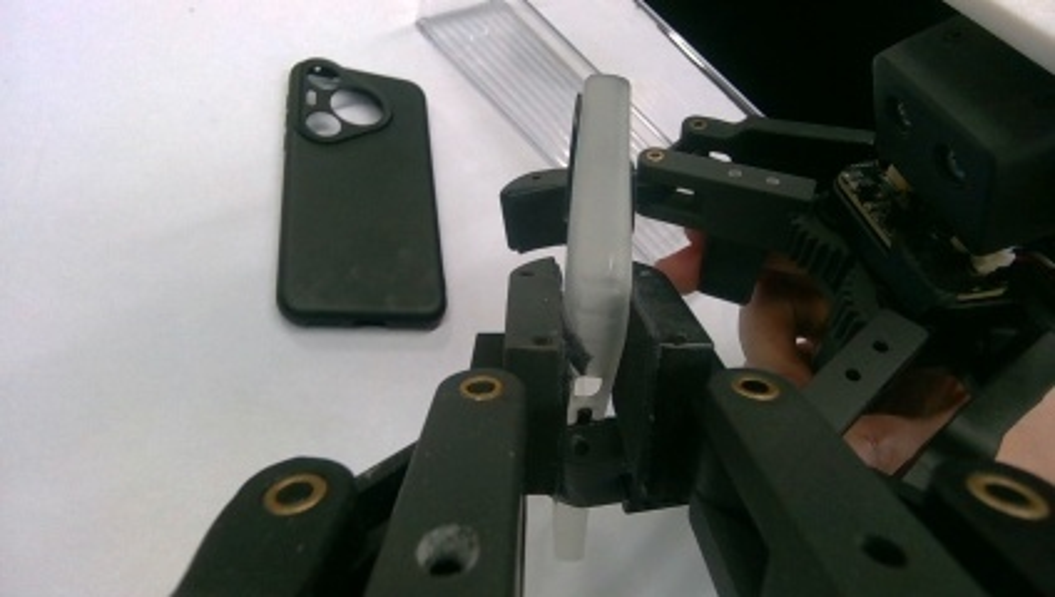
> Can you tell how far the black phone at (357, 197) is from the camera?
Approximately 27.3 cm.
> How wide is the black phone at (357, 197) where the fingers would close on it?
About 7.4 cm.
